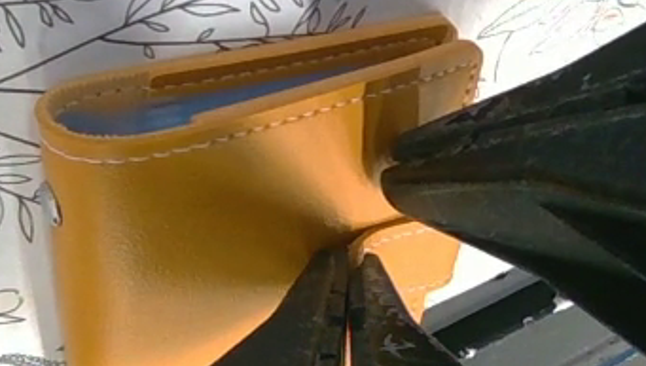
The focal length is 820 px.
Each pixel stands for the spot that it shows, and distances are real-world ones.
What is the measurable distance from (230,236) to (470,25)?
61 mm

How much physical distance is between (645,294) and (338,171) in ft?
0.171

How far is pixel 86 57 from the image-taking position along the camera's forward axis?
0.116m

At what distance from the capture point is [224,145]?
0.394 ft

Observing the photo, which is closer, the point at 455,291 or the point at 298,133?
the point at 298,133

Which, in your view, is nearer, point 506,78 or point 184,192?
point 184,192

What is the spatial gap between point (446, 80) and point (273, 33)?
0.031 m

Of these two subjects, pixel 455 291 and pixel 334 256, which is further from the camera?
pixel 455 291

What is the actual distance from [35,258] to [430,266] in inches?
3.01

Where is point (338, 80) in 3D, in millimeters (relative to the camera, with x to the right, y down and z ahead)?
(2, -16, 128)

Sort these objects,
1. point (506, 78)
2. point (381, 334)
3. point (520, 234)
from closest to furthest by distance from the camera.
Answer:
point (381, 334), point (520, 234), point (506, 78)

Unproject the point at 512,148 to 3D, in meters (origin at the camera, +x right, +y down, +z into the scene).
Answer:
(0.026, -0.005, 0.111)

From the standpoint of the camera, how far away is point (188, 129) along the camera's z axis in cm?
11.6

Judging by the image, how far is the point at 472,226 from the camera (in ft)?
0.431

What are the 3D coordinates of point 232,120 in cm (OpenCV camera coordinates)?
(-1.3, -0.9, 11.8)

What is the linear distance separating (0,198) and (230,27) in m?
0.043

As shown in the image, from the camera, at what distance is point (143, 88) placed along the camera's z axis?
12.1cm

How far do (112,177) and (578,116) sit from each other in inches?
2.48

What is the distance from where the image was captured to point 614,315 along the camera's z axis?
124 mm

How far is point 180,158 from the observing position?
0.385 ft

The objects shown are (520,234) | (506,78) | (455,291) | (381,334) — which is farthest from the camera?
(455,291)

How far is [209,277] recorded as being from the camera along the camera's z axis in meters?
0.136

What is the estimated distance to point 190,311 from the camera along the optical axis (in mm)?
138
